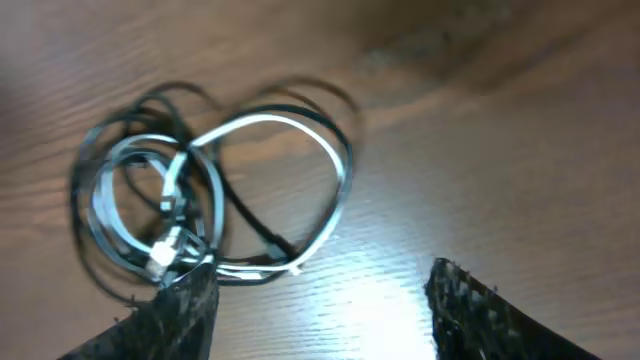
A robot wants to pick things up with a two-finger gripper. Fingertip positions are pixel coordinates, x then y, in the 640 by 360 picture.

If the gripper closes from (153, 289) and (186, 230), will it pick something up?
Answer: No

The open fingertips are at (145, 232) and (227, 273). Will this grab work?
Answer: Yes

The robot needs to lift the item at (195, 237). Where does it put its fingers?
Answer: [[150, 213], [209, 268]]

